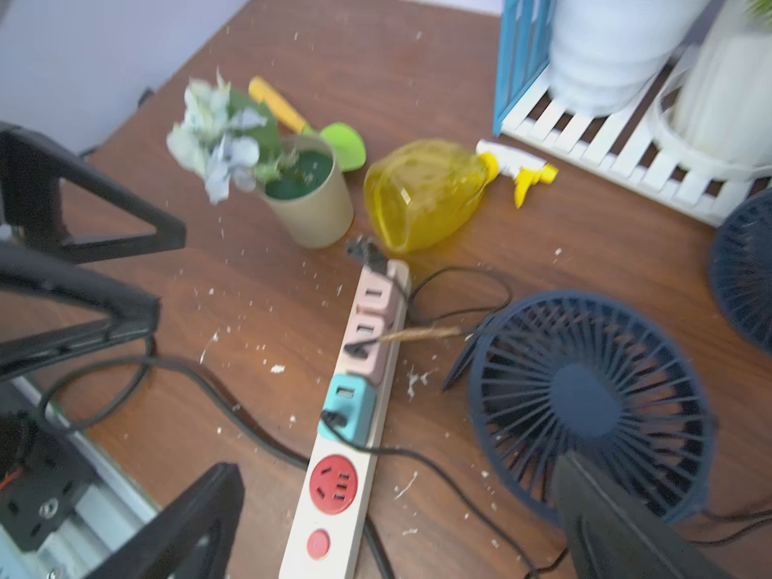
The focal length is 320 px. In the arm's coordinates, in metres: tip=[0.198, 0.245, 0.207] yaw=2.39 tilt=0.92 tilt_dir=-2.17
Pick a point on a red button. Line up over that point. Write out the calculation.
Red button: at (317, 544)
Spot straight below the gripper: (434, 463)
Error right in the picture ≈ -0.080 m
Error up in the picture ≈ -0.048 m
Picture right, in the arm's axes = (cos(yaw), sin(yaw)) = (cos(2.39), sin(2.39)) = (-0.731, 0.683)
Picture up, in the arm's axes = (-sin(yaw), cos(yaw)) = (-0.683, -0.731)
Move = error right × picture right + error up × picture up = -0.080 × (-0.731, 0.683) + (-0.048) × (-0.683, -0.731) = (0.091, -0.020) m
Target = tip + move = (0.198, 0.245) + (0.091, -0.020) = (0.289, 0.225) m
Distance to move = √(0.091² + (-0.020)²) = 0.093 m
Already lined up (within 0.02 m)? 0.093 ≥ 0.02, so no
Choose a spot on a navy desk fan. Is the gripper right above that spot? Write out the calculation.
Navy desk fan: at (586, 401)
Spot straight below the gripper: (434, 463)
Error right in the picture ≈ 0.090 m
Error up in the picture ≈ 0.032 m
Picture right, in the arm's axes = (cos(yaw), sin(yaw)) = (cos(2.39), sin(2.39)) = (-0.731, 0.683)
Picture up, in the arm's axes = (-sin(yaw), cos(yaw)) = (-0.683, -0.731)
Move = error right × picture right + error up × picture up = 0.090 × (-0.731, 0.683) + 0.032 × (-0.683, -0.731) = (-0.088, 0.038) m
Target = tip + move = (0.198, 0.245) + (-0.088, 0.038) = (0.110, 0.283) m
Distance to move = √((-0.088)² + 0.038²) = 0.096 m
Lined up (within 0.02 m)? 0.096 ≥ 0.02, so no
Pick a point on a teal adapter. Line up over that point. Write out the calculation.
Teal adapter: at (350, 406)
Spot straight below the gripper: (434, 463)
Error right in the picture ≈ -0.049 m
Error up in the picture ≈ 0.032 m
Picture right, in the arm's axes = (cos(yaw), sin(yaw)) = (cos(2.39), sin(2.39)) = (-0.731, 0.683)
Picture up, in the arm's axes = (-sin(yaw), cos(yaw)) = (-0.683, -0.731)
Move = error right × picture right + error up × picture up = -0.049 × (-0.731, 0.683) + 0.032 × (-0.683, -0.731) = (0.014, -0.057) m
Target = tip + move = (0.198, 0.245) + (0.014, -0.057) = (0.212, 0.188) m
Distance to move = √(0.014² + (-0.057)²) = 0.059 m
Already lined up (within 0.02 m)? 0.059 ≥ 0.02, so no
